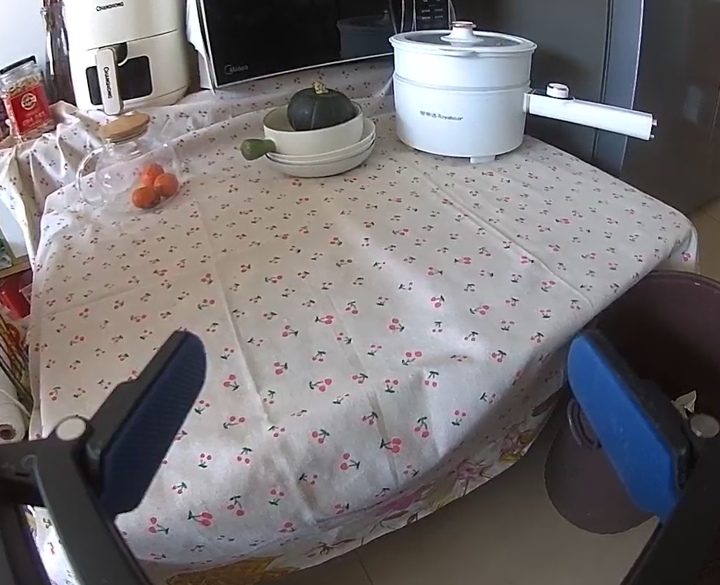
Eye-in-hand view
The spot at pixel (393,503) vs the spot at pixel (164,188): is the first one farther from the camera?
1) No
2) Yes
1
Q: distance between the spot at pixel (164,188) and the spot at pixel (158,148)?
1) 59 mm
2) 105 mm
2
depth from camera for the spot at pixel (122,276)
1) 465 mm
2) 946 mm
1
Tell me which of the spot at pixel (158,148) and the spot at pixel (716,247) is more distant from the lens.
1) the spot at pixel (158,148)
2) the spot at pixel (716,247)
2
